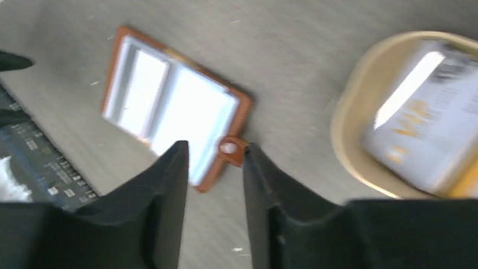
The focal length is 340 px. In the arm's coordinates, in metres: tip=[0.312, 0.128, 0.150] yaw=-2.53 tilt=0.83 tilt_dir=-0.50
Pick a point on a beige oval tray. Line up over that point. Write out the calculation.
Beige oval tray: at (380, 65)
Where the gripper would land: (291, 106)
Offset right in the picture ≈ 0.064 m
Offset up in the picture ≈ 0.035 m
Picture right, in the arm's axes = (cos(yaw), sin(yaw)) = (cos(-2.53), sin(-2.53)) = (-0.819, -0.574)
Picture up, in the arm's axes = (-sin(yaw), cos(yaw)) = (0.574, -0.819)
Move = offset right × picture right + offset up × picture up = 0.064 × (-0.819, -0.574) + 0.035 × (0.574, -0.819) = (-0.032, -0.065) m
Target = tip + move = (0.312, 0.128) + (-0.032, -0.065) = (0.280, 0.063) m
Length of the move = √((-0.032)² + (-0.065)²) = 0.072 m
Already lined up (within 0.02 m)? 0.072 ≥ 0.02, so no
